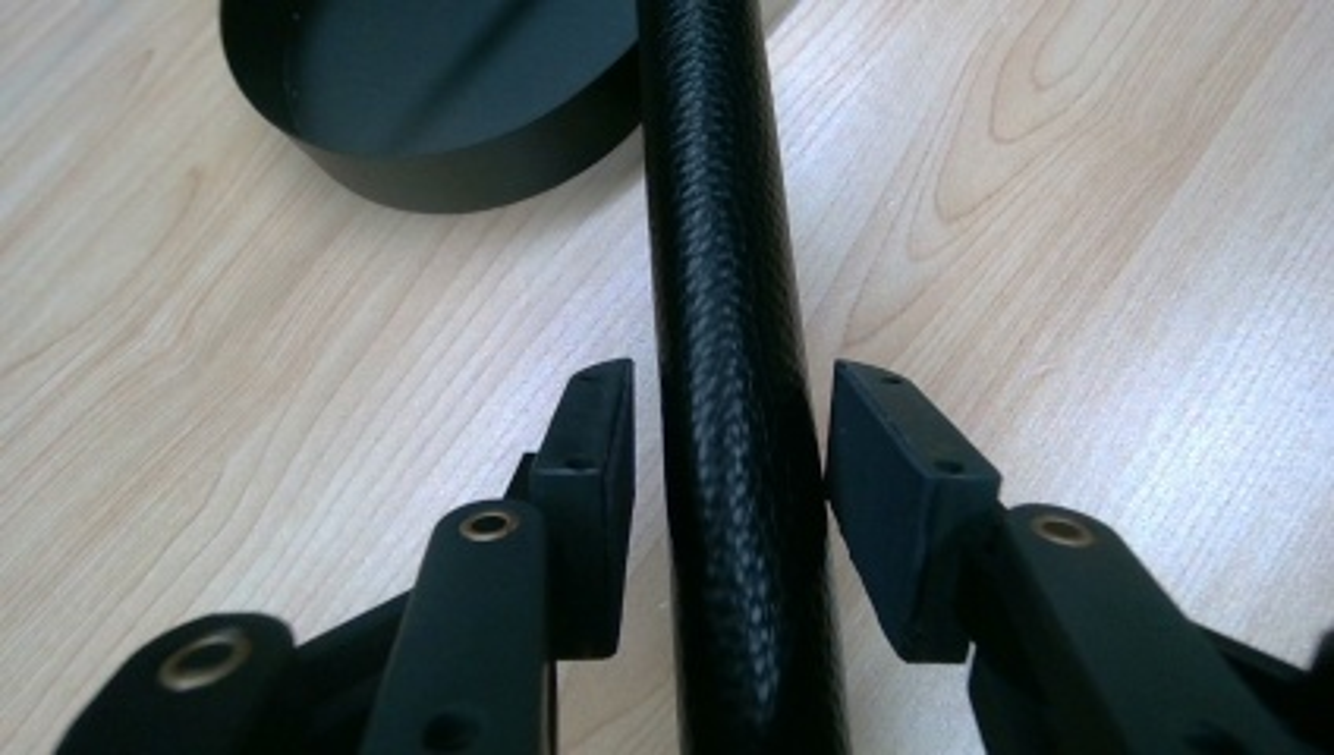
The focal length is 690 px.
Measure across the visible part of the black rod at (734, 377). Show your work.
Actual size ≈ 2.1 cm
Edge pixels: (662, 382), (803, 373)
Size in the image = √((803 - 662)² + (382 - 373)²) = 141 px
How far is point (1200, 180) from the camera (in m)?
0.183
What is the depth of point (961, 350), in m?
0.180
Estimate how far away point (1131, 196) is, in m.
0.185
